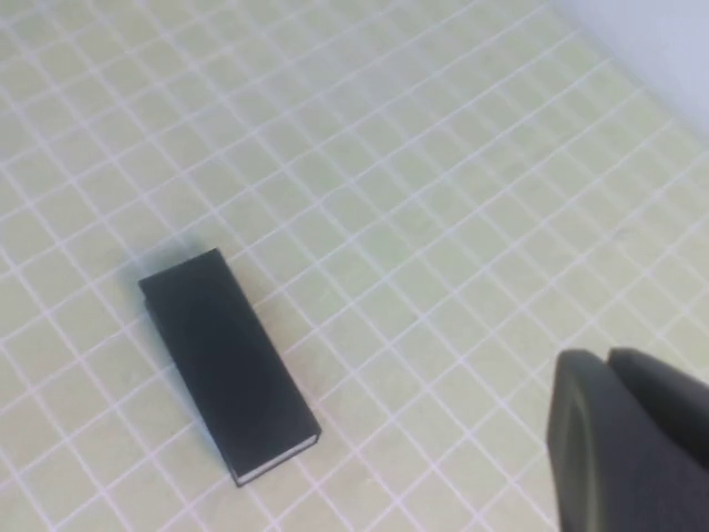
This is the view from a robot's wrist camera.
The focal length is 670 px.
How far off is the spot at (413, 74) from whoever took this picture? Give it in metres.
The estimated depth of the spot at (413, 74) from the camera is 0.706 m.
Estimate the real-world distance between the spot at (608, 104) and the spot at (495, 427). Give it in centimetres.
The direct distance between the spot at (608, 104) and the spot at (495, 427) works out to 38.0 cm.
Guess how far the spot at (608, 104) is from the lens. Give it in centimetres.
In camera coordinates, the spot at (608, 104) has a depth of 71.6 cm.
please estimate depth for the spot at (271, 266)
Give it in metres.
The distance from the camera to the spot at (271, 266) is 0.593 m.
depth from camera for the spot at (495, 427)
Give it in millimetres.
The z-distance from the camera to the spot at (495, 427) is 550 mm.
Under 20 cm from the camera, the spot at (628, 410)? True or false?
True
